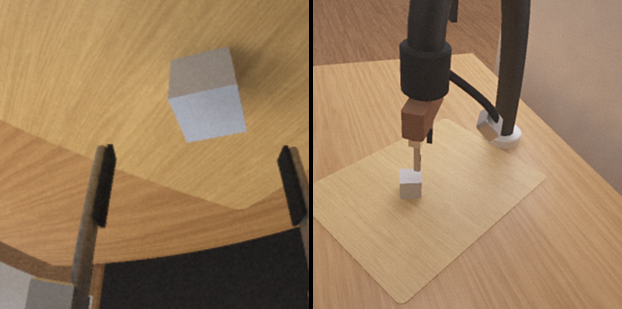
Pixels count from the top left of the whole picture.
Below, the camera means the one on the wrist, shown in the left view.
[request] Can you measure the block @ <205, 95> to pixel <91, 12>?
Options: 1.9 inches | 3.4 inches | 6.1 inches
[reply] 3.4 inches
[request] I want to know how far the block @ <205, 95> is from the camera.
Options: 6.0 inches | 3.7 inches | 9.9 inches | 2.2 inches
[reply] 6.0 inches
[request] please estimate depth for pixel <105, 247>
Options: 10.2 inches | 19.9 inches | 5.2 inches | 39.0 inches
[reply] 19.9 inches
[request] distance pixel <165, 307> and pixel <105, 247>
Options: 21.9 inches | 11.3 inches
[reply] 11.3 inches
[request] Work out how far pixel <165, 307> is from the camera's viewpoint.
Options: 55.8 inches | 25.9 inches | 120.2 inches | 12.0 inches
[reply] 25.9 inches
